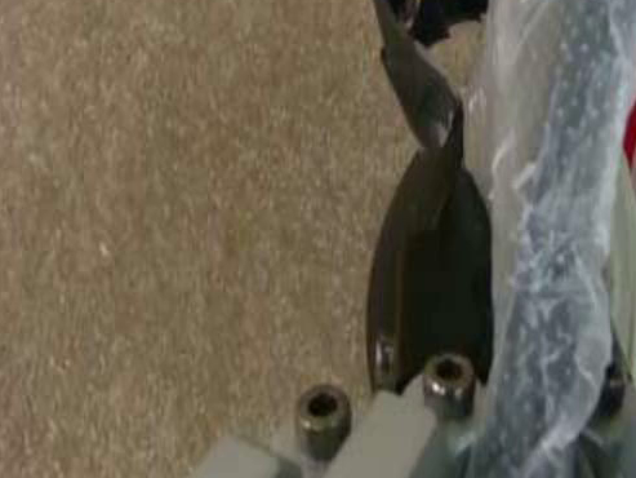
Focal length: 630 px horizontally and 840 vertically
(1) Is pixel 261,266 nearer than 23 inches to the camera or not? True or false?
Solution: True.
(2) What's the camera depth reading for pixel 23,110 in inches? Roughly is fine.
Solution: 15
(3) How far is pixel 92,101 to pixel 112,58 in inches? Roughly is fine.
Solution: 1
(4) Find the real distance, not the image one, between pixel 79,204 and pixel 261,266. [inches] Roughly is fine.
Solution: 4
